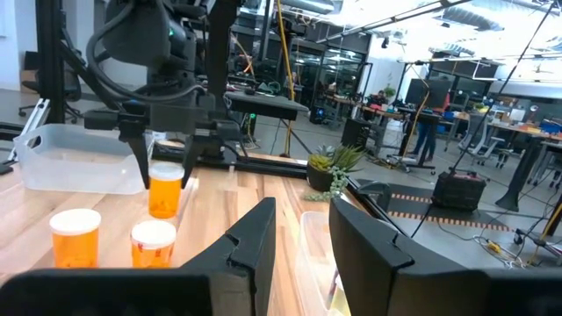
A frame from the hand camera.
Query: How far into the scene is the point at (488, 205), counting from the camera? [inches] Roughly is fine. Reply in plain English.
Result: The point at (488, 205) appears at a camera distance of 136 in.
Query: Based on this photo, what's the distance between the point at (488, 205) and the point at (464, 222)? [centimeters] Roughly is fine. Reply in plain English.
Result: The actual distance between the point at (488, 205) and the point at (464, 222) is close to 89 cm.
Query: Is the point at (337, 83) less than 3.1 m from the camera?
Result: No.
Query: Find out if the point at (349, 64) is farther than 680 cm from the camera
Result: No.
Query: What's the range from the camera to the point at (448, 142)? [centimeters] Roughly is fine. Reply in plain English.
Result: The estimated depth of the point at (448, 142) from the camera is 469 cm.
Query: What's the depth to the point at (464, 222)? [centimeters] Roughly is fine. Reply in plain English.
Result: The distance between the lens and the point at (464, 222) is 288 cm.
